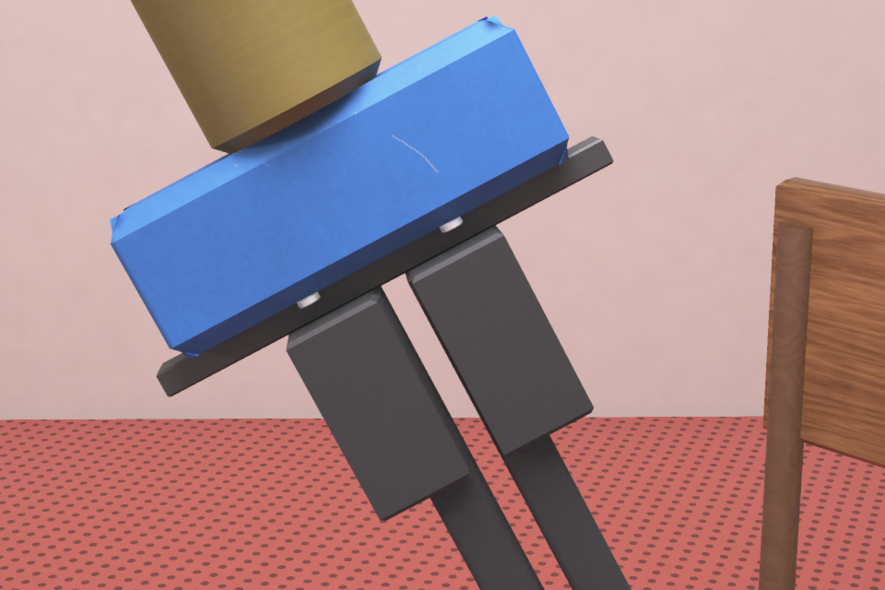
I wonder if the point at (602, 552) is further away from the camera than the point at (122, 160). Nope
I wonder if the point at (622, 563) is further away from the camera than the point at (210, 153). Nope
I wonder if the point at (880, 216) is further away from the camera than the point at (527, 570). Yep
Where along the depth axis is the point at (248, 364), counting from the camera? The point at (248, 364) sits about 3.02 m away.
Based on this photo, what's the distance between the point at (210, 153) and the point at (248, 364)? About 0.40 m, straight-line.
